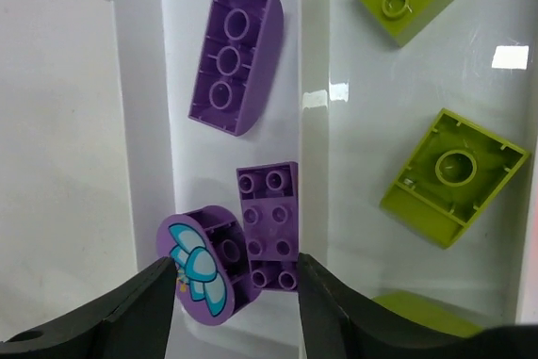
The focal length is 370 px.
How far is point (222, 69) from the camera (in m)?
0.176
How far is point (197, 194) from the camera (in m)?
0.227
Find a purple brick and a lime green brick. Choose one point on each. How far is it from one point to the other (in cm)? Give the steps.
Purple brick: pixel (245, 26), depth: about 17.0 cm
Lime green brick: pixel (461, 165), depth: about 13.5 cm
Gap in the image plane: about 10.5 cm
Depth gap = 17.0 - 13.5 = 3.5 cm
Distance = sqrt(gap in the image plane^2 + depth gap^2) = sqrt(10.5^2 + 3.5^2) = 11.1 cm
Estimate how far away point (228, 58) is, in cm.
17.6
